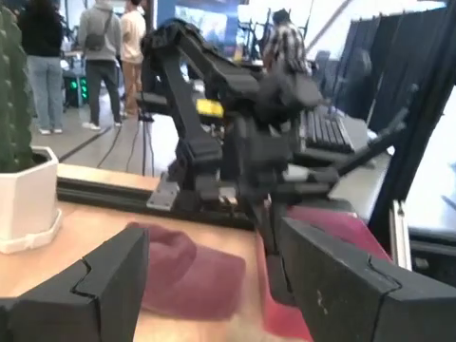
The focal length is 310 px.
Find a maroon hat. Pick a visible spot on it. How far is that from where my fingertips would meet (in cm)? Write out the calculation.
Where the fingertips would meet: at (211, 228), depth: about 11.0 cm
Maroon hat: at (196, 274), depth: about 43.0 cm
Ahead = object depth - fingertip depth = 43.0 - 11.0 = 32.0 cm
Right of the fingertips: about 0.8 cm
Down from the fingertips: about 12.0 cm
Distance = sqrt(ahead^2 + right^2 + down^2) = sqrt(32.0^2 + 0.8^2 + 12.0^2) = 34.2 cm
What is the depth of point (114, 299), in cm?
7.0
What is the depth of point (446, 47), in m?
0.446
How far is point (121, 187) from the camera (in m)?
0.716
